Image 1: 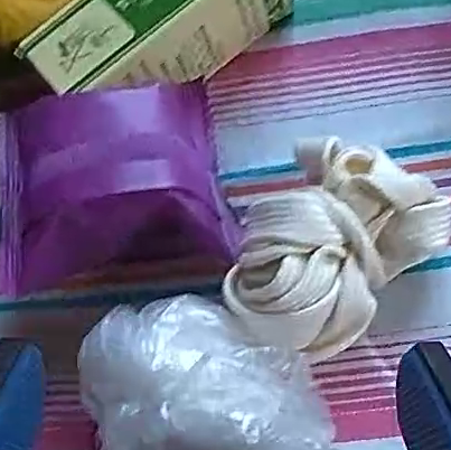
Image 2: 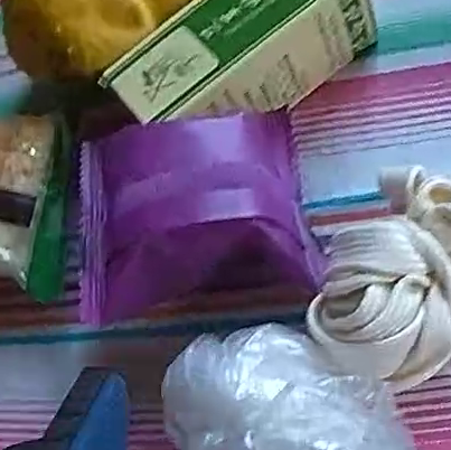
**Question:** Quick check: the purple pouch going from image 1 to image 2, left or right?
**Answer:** right

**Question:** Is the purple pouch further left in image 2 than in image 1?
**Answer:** no

